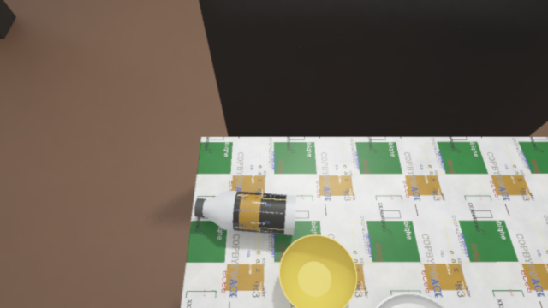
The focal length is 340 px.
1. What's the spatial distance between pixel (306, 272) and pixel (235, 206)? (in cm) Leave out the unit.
15.1
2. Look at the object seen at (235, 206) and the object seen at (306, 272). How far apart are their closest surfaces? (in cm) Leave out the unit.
1.5
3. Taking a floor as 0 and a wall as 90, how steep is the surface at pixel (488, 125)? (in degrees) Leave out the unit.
90
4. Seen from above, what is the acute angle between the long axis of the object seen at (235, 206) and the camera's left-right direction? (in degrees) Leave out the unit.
5
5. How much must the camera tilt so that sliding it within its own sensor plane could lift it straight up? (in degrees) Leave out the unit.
61
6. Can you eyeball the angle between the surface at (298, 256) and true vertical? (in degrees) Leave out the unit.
41
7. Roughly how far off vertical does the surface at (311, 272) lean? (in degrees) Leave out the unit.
90
